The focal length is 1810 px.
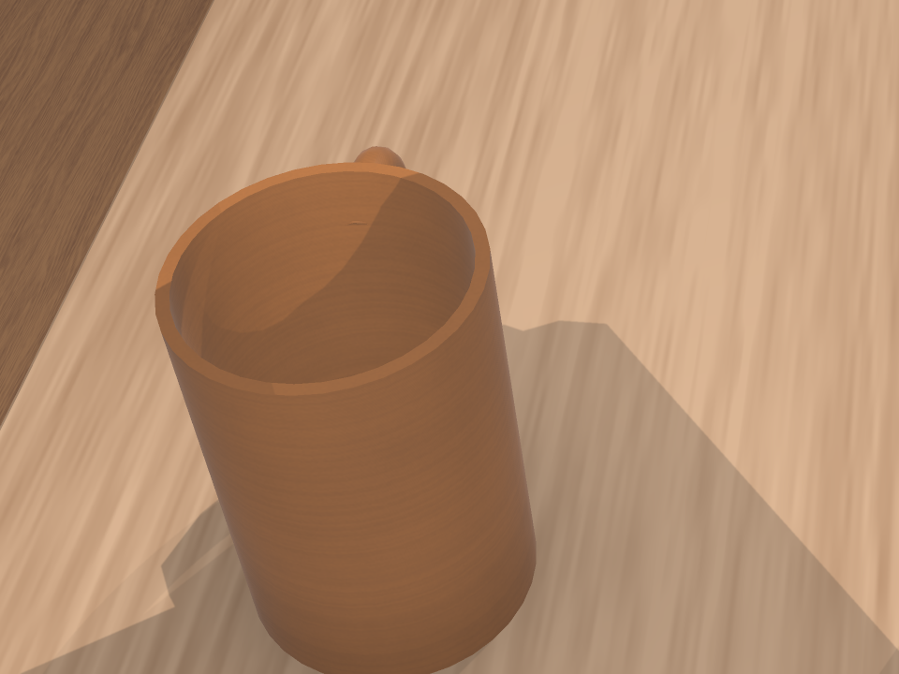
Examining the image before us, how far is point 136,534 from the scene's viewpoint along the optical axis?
0.446 meters

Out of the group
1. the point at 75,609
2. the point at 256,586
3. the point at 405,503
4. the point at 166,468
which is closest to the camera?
the point at 405,503

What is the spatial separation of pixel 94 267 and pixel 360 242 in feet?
0.479

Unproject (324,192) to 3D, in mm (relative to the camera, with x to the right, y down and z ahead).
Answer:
(-27, -31, 389)

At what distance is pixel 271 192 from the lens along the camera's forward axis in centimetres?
38.6

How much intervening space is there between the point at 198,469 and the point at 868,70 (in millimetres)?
233

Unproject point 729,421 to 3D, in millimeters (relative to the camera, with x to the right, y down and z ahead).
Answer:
(69, 21, 446)

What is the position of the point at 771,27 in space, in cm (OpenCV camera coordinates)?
(9.9, -9.6, 55.8)

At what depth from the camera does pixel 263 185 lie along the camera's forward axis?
38.5 centimetres

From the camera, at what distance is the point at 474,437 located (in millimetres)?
367

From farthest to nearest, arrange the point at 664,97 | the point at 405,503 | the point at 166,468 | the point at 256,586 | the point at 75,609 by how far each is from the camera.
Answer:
the point at 664,97 > the point at 166,468 > the point at 75,609 > the point at 256,586 > the point at 405,503

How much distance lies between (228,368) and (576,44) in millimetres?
212

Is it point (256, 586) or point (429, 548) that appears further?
point (256, 586)

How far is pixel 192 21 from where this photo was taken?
1904mm

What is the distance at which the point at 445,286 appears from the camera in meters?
0.398

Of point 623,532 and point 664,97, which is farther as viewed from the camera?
point 664,97

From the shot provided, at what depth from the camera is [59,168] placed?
1.754 metres

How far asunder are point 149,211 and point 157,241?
0.015 metres

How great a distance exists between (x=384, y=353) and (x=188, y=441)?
0.232 feet

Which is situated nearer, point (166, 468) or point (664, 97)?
point (166, 468)

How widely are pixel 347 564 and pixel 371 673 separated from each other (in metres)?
0.039

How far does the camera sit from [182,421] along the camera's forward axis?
47.1 cm

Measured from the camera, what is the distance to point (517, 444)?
15.51 inches
